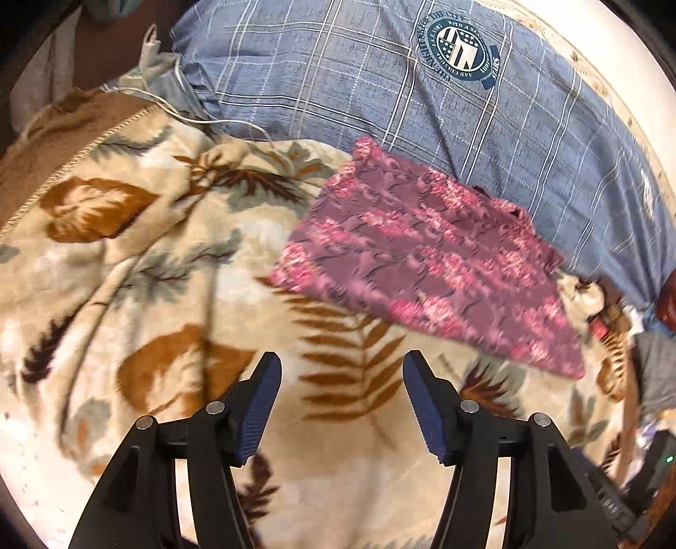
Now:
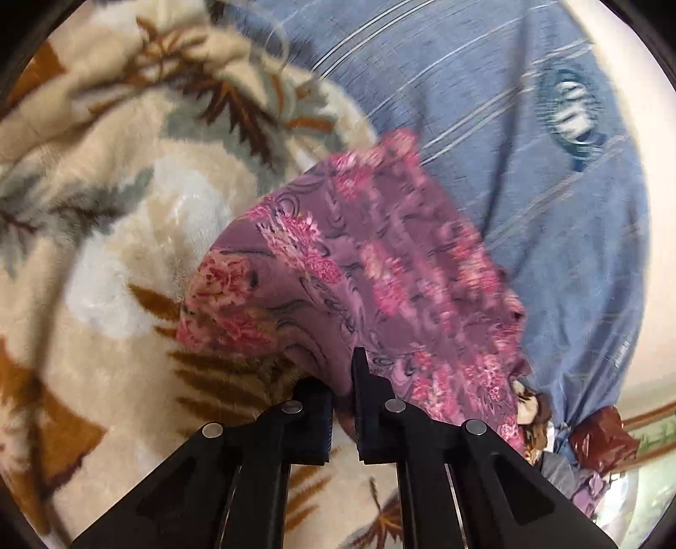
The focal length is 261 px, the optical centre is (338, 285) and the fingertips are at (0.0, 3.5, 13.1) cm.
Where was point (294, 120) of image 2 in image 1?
[297, 172]
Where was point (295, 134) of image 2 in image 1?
[302, 180]
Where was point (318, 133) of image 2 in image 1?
[314, 173]
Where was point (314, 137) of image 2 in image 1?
[313, 176]
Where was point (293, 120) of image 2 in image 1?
[297, 173]
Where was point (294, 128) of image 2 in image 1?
[300, 177]
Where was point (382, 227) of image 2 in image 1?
[375, 200]
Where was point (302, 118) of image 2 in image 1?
[301, 169]
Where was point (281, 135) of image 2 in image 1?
[295, 184]
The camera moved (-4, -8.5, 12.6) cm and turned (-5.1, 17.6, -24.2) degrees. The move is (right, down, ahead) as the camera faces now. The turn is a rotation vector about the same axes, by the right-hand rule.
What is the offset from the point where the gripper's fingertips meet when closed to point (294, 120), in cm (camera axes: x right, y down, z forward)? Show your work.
Same point in image 1: (297, 172)
Lens distortion: too large to triangulate
Depth: about 22.1 cm
Right of the camera: about -4.4 cm
Down from the camera: about -16.6 cm
From the fingertips = (right, down, depth) - fingertips = (-4.4, -16.6, 22.1) - (0.0, 3.5, 13.1) = (-4.4, -20.1, 9.0) cm
Is that point where the fingertips would close? no
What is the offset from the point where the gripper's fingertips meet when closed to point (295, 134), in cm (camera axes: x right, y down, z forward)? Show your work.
Same point in image 1: (302, 180)
Lens distortion: too large to triangulate
Depth: about 22.3 cm
Right of the camera: about -4.2 cm
Down from the camera: about -14.8 cm
From the fingertips = (right, down, depth) - fingertips = (-4.2, -14.8, 22.3) - (0.0, 3.5, 13.1) = (-4.2, -18.3, 9.2) cm
Is that point where the fingertips would close? no
